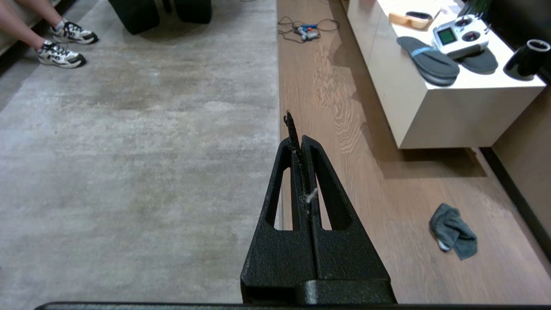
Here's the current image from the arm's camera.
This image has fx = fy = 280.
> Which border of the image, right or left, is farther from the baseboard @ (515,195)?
left
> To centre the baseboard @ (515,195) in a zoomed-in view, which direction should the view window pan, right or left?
right
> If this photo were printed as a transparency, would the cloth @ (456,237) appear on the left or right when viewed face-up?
right
